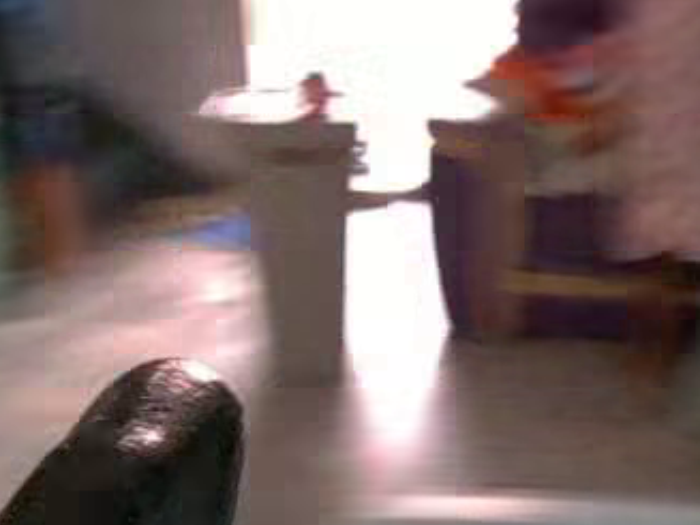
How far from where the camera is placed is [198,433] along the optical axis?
3.46 inches

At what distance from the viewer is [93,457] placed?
79mm

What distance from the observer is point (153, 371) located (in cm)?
10.0

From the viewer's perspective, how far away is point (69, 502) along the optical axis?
73 mm

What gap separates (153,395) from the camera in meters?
0.092
